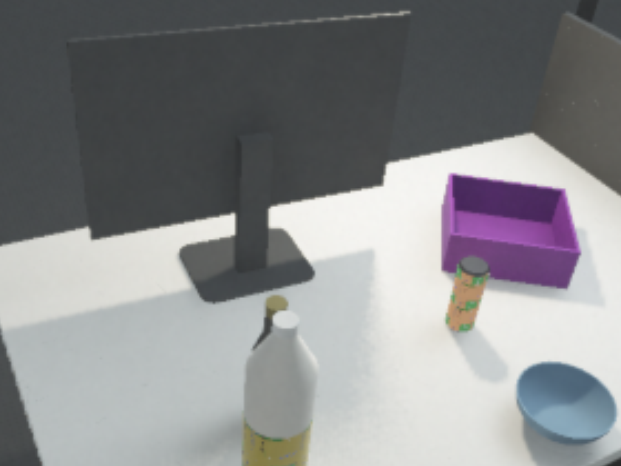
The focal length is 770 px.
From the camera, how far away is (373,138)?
138.3 centimetres

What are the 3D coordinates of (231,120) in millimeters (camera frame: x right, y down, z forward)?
(-126, -179, 1237)

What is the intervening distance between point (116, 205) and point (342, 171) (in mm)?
407

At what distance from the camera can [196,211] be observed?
131.1 cm

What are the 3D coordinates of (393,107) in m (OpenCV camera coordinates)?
(0.147, -0.223, 1.361)

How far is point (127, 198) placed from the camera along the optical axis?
48.77 inches

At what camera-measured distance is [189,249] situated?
144.3 cm

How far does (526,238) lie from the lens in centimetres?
157.2

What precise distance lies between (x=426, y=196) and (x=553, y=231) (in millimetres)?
280

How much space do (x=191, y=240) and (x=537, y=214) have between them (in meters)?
0.73

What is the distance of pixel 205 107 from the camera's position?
3.947 ft

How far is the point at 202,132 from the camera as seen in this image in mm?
1226

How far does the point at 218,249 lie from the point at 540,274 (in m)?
0.61

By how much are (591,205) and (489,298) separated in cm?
45.7

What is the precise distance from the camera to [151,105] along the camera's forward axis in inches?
45.79

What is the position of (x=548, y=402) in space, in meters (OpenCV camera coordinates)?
(0.382, 0.272, 1.206)

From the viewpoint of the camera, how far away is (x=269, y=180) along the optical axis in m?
1.30
